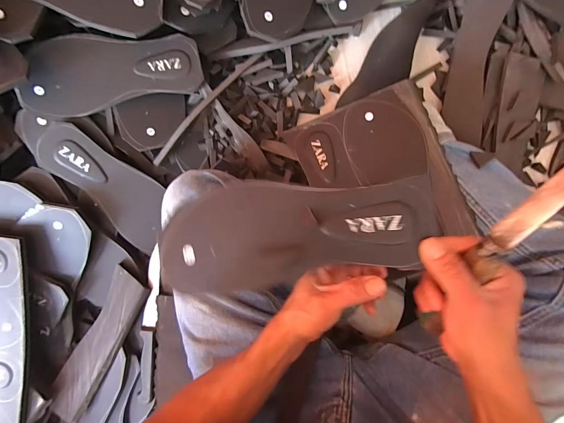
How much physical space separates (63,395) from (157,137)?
0.440m

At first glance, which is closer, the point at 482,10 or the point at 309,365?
the point at 309,365

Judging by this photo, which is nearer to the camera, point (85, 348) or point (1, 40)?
point (1, 40)

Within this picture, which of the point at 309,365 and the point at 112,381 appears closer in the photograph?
the point at 309,365

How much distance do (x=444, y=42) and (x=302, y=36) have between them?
23.7cm

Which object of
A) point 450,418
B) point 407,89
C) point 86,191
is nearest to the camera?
point 450,418

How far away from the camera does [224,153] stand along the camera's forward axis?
50.7 cm

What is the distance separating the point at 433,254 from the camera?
253 mm

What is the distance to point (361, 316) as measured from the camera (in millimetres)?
448

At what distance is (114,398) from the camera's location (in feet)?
1.690

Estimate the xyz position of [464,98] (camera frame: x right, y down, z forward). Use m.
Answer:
(0.282, -0.175, 0.461)

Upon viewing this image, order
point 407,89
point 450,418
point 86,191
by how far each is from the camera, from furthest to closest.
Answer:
point 86,191 → point 407,89 → point 450,418

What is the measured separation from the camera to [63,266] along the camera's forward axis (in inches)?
18.86

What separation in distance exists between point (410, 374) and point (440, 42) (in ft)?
1.653

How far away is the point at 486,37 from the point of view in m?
0.444

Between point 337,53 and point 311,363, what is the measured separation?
481 mm

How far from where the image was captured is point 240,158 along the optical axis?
1.643 ft

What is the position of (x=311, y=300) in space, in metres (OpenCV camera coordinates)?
(0.028, 0.082, 0.285)

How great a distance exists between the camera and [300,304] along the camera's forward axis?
0.293 metres

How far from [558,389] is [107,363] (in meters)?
0.604

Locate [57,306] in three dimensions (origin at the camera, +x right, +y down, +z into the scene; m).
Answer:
(-0.347, 0.147, 0.489)

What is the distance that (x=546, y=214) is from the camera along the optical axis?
0.205m

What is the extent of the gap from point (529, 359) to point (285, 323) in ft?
0.908
